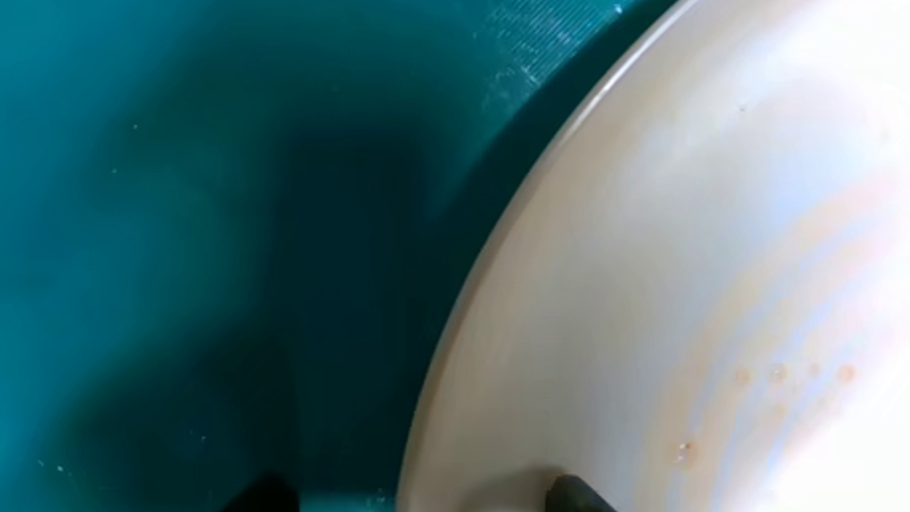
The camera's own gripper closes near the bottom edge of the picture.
**Looking at the wrist camera feed, what's the up/down separation between the white plate at (x=750, y=328) and the gripper's pointing line? Report lengths in inches. No need to be exact. Write numbers in words.**
Up by one inch

**Looking down from my wrist, is the white plate at (x=750, y=328) off to my left? Write 1 for yes and 0 for no.**
0

**Question for the scene: gripper goes 1 inch ahead in its facing direction — is the white plate at (x=750, y=328) still beyond it? Write 1 for yes and 0 for no.**
0

